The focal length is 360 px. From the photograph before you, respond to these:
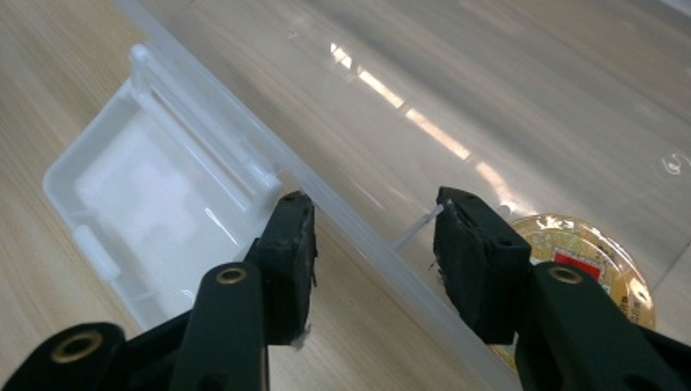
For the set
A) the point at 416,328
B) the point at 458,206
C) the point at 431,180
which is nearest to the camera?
the point at 458,206

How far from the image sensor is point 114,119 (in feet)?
0.672

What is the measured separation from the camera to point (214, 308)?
0.060 meters

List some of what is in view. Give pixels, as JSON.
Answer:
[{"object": "red label", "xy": [582, 264]}]

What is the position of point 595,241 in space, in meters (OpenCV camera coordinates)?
(0.103, 0.019, 0.144)

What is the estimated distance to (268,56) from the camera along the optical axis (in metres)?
0.217

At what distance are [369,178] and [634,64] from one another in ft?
0.550

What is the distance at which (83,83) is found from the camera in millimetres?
218

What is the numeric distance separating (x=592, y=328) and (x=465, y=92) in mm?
170

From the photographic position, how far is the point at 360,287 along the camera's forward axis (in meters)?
0.172

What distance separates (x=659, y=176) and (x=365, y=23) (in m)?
0.182

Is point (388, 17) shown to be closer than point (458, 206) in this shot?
No

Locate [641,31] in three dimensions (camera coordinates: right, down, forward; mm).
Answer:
(175, -97, 208)

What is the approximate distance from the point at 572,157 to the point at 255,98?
7.03 inches

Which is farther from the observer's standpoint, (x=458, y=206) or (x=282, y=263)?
(x=458, y=206)

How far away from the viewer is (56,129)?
0.208 meters

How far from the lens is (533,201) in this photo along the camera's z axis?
180 mm

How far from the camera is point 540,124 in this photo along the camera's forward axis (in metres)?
0.193
